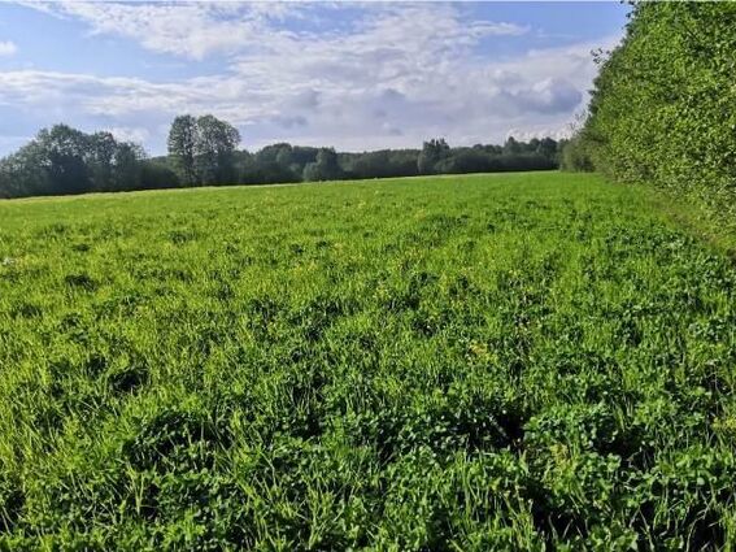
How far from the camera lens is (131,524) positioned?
152 inches

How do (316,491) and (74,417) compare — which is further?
(74,417)

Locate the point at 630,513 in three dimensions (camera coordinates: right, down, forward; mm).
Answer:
(1674, 1516, 3572)

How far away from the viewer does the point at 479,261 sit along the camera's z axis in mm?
11035

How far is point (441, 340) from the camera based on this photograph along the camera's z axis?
6.68m

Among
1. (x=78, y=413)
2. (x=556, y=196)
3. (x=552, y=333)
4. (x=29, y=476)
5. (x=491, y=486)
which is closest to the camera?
(x=491, y=486)

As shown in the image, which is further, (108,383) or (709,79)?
(709,79)

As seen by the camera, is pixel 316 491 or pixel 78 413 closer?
pixel 316 491

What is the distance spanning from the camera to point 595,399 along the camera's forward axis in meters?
5.07

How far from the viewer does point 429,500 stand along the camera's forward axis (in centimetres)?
373

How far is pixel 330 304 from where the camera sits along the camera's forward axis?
864cm

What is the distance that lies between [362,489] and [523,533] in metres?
1.15

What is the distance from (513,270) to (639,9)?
14.6 metres

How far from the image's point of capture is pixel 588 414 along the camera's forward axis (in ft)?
14.8

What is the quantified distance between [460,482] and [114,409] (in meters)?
3.52

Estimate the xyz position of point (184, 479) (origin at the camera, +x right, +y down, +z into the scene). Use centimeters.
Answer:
(-133, 148, 415)

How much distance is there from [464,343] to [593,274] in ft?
13.4

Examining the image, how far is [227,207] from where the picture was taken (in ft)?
92.5

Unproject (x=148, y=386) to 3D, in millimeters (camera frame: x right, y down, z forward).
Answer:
(-2333, 1175, 6109)

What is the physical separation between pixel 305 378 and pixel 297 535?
229 cm

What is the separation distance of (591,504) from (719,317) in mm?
4415

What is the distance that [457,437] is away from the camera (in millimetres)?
4512

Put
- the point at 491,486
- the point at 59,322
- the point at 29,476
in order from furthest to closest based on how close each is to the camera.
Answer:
1. the point at 59,322
2. the point at 29,476
3. the point at 491,486
